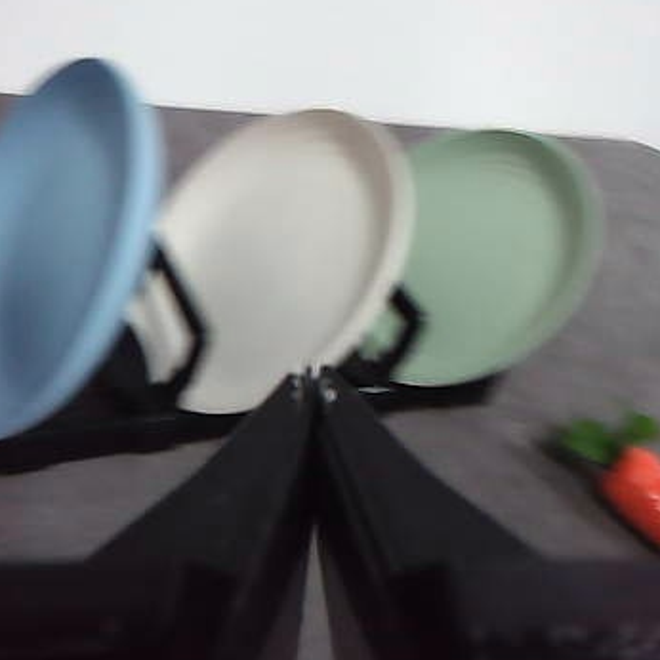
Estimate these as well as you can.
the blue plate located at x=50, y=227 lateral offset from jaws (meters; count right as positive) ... -0.141
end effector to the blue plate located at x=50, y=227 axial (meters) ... 0.324
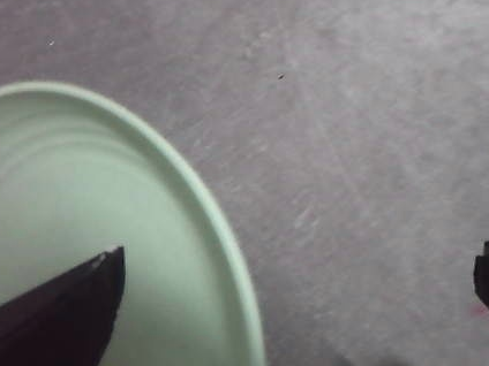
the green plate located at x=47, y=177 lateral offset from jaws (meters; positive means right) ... -0.108
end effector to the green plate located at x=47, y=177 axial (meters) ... 0.091
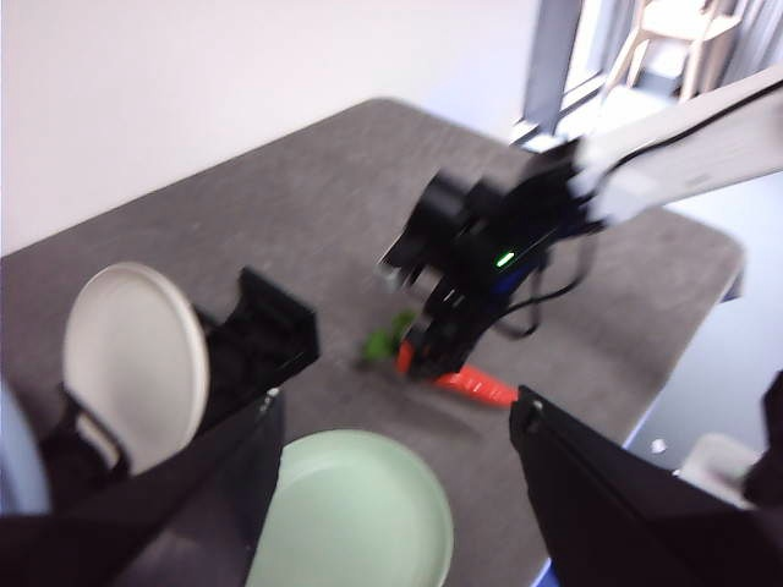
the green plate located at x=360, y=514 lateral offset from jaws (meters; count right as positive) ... -0.038
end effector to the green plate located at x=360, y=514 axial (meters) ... 0.303
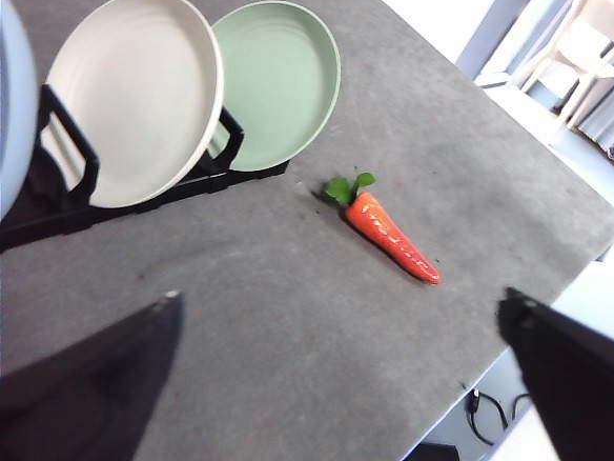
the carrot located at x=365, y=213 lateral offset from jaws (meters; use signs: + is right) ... +0.025
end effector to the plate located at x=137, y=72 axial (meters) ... 0.355
